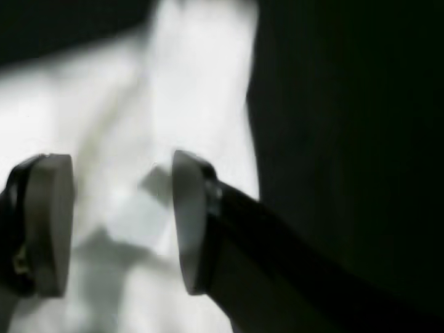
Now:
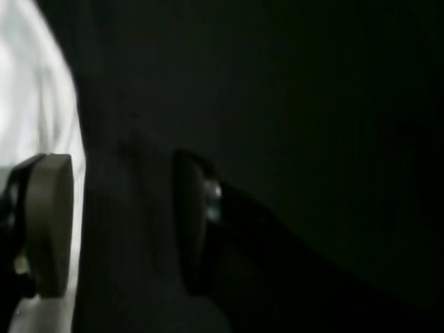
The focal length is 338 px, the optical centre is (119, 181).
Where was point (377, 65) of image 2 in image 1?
out of view
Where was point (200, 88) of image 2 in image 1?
[373, 86]
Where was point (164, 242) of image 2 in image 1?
[340, 246]
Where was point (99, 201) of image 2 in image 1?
[274, 195]
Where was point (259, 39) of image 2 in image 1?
[431, 39]
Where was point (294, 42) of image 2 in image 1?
out of view
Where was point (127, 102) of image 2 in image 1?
[300, 95]
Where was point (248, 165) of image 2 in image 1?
[427, 172]
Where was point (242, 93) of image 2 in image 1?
[416, 94]
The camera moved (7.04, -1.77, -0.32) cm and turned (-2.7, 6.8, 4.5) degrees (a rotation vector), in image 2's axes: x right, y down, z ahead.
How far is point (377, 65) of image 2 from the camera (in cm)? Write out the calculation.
Match in image 1: out of view, so can't triangulate
Estimated depth ≈ 25.7 cm
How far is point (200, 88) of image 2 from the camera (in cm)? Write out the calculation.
Match in image 1: (373, 86)
Lens distortion: small
Without the rotation = (373, 86) rotated by (2.7, -6.8, -4.5) degrees = (310, 59)
Shift in x = 310 - 200 = 110 px
Pixels from centre = 310 - 119 = 191 px
Depth = (focal length · move right - pixels from centre · move ahead) / shift = (338 · 7.04 - 191 · (-0.32)) / 110 = (2379.52 - (-61.12)) / 110 = 2440.64 / 110 = 22.2 cm
